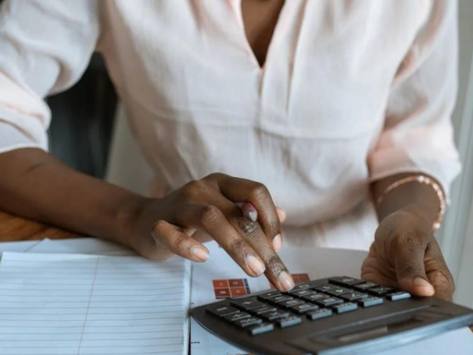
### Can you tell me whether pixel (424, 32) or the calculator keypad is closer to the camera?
It's the calculator keypad.

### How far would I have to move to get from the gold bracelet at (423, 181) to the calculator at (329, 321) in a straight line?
Approximately 378 mm.

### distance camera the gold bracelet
Close to 1008 mm.

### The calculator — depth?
The camera is 671 mm from the calculator.

